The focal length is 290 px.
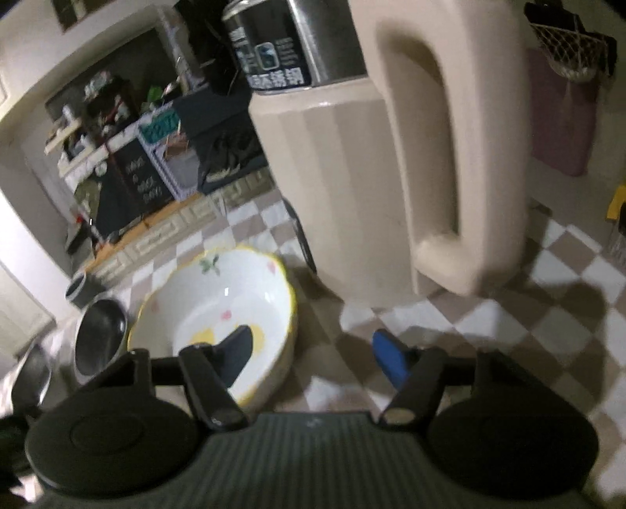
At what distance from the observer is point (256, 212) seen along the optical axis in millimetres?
322

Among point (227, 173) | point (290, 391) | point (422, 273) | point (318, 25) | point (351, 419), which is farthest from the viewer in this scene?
point (227, 173)

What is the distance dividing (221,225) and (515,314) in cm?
30.5

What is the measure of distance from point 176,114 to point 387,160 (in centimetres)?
171.5

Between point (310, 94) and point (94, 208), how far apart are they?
6.695ft

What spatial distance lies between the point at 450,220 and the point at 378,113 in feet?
0.195

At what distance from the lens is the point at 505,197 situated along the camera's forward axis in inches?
2.87

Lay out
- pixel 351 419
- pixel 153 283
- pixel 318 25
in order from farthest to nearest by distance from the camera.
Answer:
1. pixel 153 283
2. pixel 318 25
3. pixel 351 419

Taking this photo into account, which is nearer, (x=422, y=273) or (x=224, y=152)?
(x=422, y=273)

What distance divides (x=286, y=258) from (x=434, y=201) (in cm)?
15.6

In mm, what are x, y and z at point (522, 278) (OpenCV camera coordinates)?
(148, 8, 167)

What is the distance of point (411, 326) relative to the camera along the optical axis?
0.174 m

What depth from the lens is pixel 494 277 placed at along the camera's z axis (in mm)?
96

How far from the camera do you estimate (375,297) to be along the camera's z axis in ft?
0.587

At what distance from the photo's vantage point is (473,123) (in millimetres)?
62

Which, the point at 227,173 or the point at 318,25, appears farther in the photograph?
the point at 227,173

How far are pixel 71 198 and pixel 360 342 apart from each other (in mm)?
2493

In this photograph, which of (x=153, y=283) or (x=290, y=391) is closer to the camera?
(x=290, y=391)

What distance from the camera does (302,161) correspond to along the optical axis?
0.126 m

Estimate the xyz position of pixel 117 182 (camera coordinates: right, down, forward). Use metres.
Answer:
(-1.240, -0.536, 1.479)

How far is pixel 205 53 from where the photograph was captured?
1175 mm

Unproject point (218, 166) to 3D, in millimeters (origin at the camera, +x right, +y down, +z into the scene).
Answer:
(-480, -505, 1355)

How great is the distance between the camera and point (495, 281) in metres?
0.098
